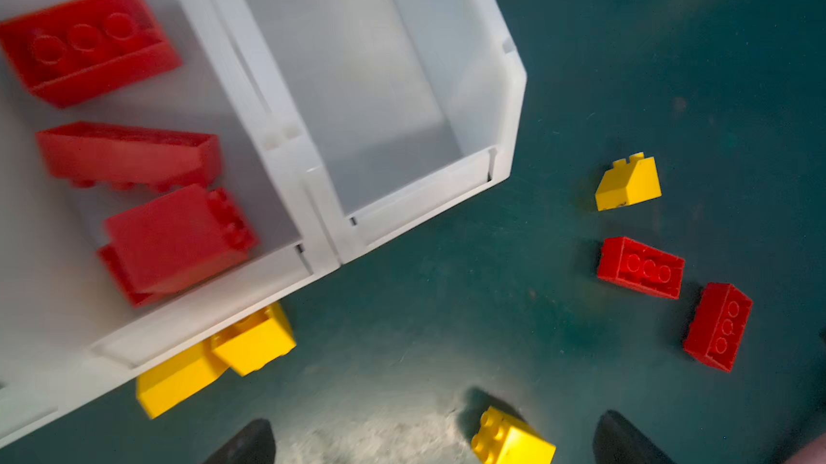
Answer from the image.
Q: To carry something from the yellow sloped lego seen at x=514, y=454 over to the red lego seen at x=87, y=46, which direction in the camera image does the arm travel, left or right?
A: Left.
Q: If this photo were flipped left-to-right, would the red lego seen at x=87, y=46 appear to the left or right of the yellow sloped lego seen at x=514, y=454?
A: Right.
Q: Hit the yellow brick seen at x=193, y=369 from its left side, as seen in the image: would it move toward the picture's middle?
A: Yes.
